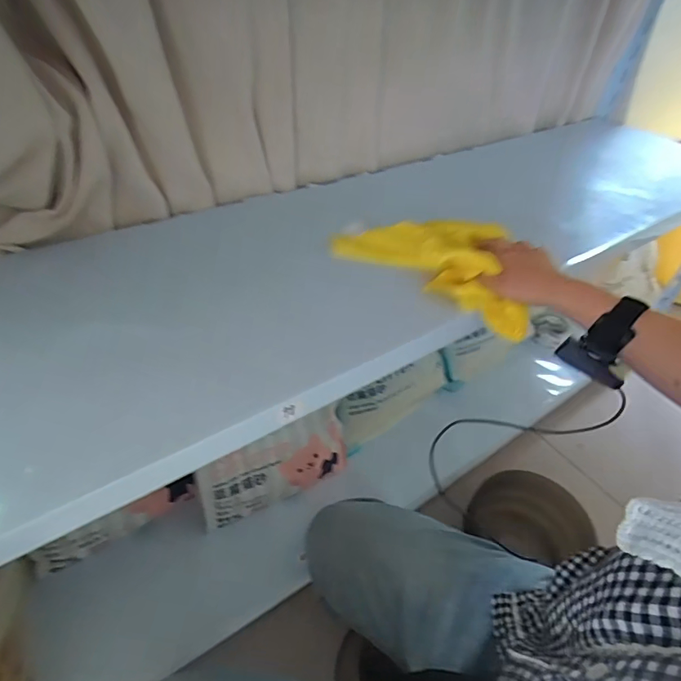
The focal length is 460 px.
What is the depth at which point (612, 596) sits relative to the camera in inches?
9.48

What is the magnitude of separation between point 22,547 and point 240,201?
54.2 cm

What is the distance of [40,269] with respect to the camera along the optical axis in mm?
556

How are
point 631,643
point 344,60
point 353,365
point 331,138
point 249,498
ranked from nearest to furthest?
point 631,643, point 353,365, point 249,498, point 344,60, point 331,138

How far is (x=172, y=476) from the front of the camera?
1.261ft

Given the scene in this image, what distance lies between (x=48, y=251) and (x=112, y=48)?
0.818 ft

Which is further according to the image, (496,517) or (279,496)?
(496,517)

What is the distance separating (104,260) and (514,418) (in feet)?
2.816

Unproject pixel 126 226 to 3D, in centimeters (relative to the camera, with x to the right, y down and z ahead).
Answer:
(-29.8, -15.8, 63.5)

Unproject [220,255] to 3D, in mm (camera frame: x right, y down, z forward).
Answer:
(-190, -135, 719)

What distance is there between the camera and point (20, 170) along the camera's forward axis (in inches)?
19.40

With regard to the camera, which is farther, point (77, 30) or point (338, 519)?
point (338, 519)

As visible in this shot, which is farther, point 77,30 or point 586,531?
point 586,531

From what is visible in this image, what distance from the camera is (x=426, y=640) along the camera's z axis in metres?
0.474

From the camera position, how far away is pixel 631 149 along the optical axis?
3.092ft

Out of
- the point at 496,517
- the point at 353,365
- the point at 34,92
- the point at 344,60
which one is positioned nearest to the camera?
the point at 34,92

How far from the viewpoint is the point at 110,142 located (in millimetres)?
531

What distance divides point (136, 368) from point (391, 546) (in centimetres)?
39.3

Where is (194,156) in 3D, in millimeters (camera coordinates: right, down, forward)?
(-199, -252, 623)

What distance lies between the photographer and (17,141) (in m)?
0.467

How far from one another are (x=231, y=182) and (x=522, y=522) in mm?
819

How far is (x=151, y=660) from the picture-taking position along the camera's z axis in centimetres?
62.8

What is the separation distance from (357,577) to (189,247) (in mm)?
530
